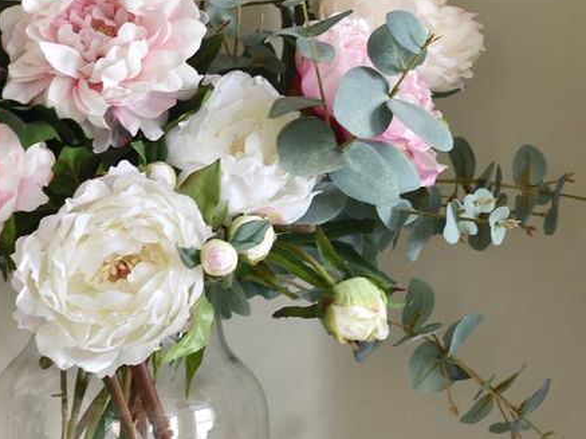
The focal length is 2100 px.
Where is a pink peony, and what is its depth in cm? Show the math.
Pixel: (105, 51)
Edges: (3, 40), (191, 54)
Span in pixels = √((191 − 3)² + (54 − 40)²) = 189 px
Physical span ≈ 11.2 cm
Distance = focal length × physical span / span in pixels = 2100 × 11.2 / 189 = 124.4 cm
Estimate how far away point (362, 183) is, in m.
1.241
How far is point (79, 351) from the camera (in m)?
1.250
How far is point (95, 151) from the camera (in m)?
1.290
